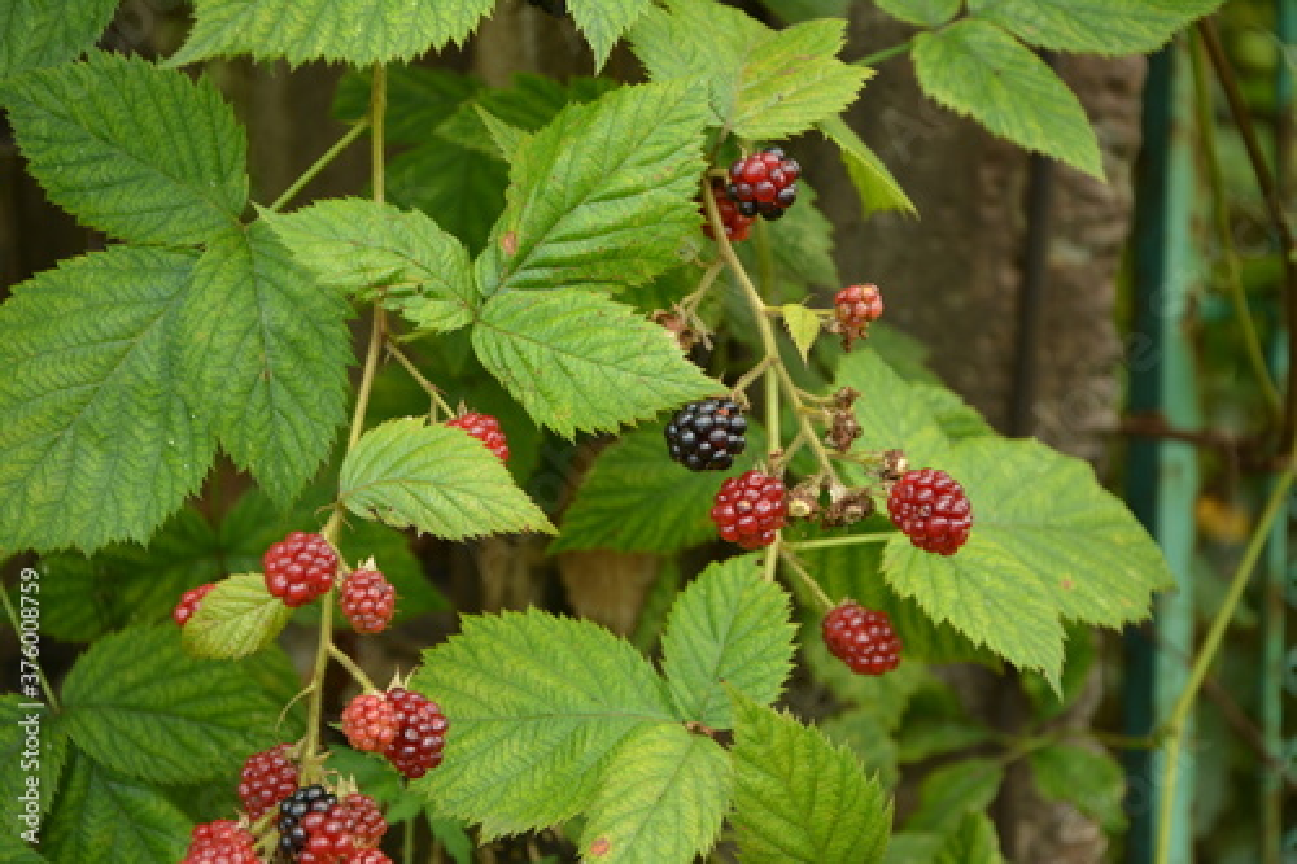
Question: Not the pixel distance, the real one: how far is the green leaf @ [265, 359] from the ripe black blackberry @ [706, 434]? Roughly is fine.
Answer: about 10 centimeters

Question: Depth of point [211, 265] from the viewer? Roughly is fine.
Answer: about 50 centimeters

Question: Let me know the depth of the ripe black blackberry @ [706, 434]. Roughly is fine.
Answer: about 47 centimeters

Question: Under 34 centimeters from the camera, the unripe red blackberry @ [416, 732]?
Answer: no

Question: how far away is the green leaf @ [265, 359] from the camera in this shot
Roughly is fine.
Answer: about 49 centimeters

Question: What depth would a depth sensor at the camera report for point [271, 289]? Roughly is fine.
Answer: about 49 centimeters

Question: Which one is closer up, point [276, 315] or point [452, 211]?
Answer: point [276, 315]

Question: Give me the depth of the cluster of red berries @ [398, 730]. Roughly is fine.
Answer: about 43 centimeters

